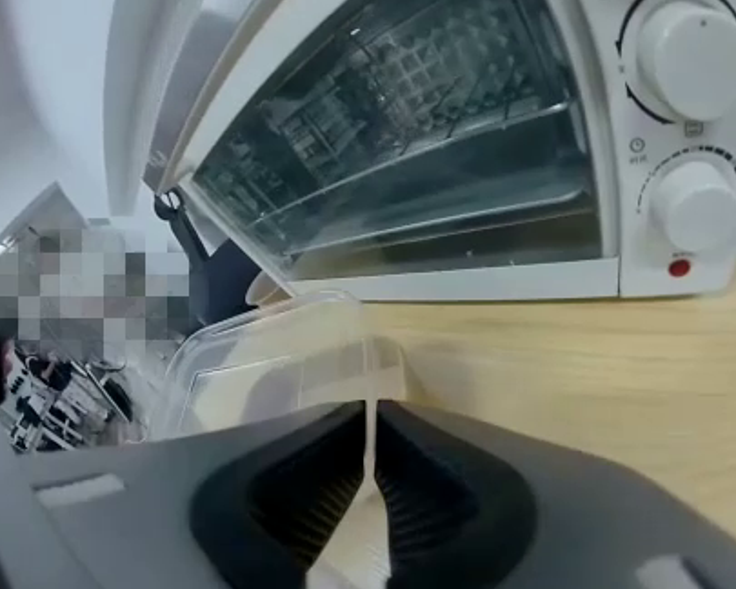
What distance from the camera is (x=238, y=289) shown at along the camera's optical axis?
34.06 inches

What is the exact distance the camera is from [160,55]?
1.892 ft

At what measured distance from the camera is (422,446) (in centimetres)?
7.7

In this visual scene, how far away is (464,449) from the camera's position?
0.07 m

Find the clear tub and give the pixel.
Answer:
(251, 355)

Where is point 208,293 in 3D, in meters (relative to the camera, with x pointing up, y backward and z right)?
(-0.003, -0.791, -0.498)

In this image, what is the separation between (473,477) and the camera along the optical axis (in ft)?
0.20

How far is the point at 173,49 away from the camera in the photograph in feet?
1.81

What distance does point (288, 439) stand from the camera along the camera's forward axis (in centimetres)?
7.6

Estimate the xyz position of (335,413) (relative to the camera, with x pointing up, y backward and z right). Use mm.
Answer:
(-44, -97, -12)

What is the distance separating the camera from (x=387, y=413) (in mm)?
99
